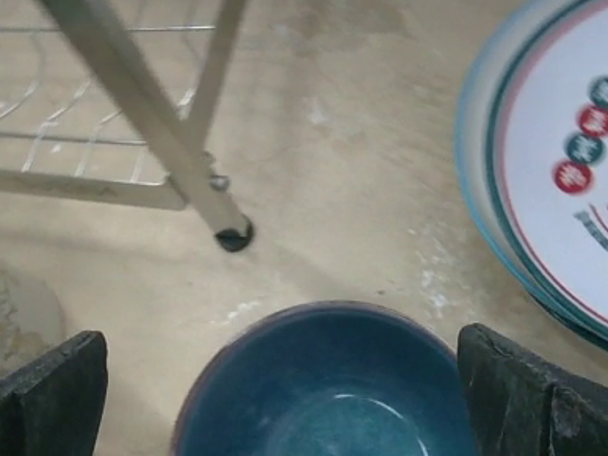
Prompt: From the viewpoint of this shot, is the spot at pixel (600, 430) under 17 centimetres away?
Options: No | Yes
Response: Yes

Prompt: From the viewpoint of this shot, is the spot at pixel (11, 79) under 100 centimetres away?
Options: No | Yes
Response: Yes

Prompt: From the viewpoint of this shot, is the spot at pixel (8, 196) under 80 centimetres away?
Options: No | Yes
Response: Yes

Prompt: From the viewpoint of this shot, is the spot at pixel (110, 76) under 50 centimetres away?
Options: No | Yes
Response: Yes

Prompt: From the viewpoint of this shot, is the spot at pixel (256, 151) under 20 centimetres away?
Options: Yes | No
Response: No

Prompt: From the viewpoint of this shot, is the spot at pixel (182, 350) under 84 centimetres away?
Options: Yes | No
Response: Yes

